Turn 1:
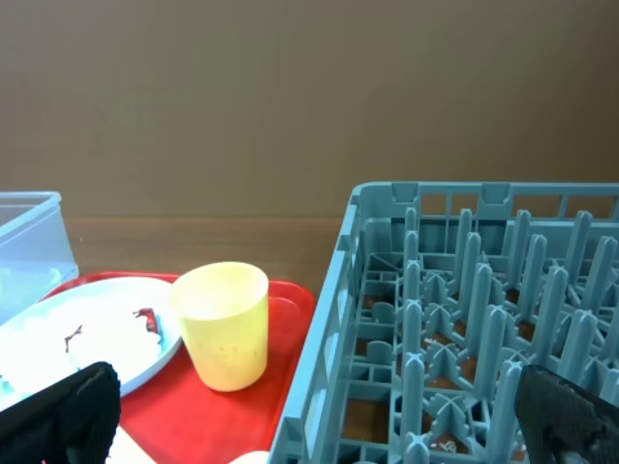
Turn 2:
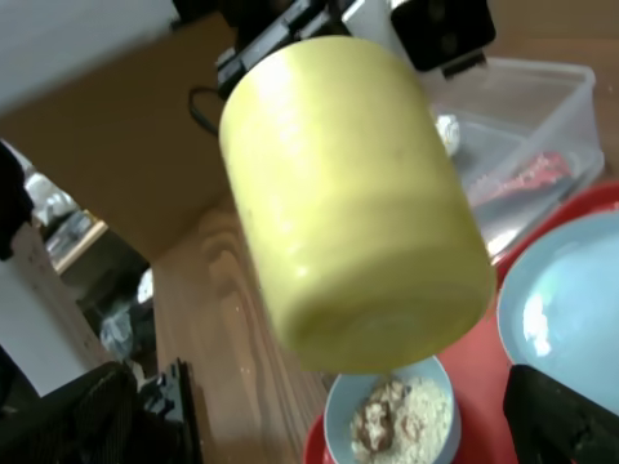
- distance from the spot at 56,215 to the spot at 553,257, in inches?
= 84.3
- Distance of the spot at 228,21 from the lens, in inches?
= 9.5
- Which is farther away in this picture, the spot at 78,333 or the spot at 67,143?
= spot at 67,143
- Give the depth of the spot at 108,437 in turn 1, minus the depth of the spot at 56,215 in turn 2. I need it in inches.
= -74.3
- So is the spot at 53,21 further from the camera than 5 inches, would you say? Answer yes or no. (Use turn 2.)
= Yes.
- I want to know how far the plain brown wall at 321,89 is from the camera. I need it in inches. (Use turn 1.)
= 22.3
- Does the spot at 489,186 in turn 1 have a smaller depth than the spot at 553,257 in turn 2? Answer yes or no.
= No.
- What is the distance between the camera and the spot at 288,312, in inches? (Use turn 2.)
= 4.0
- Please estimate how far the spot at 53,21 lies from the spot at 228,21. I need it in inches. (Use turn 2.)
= 3.8
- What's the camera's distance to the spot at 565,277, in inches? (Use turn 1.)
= 11.8
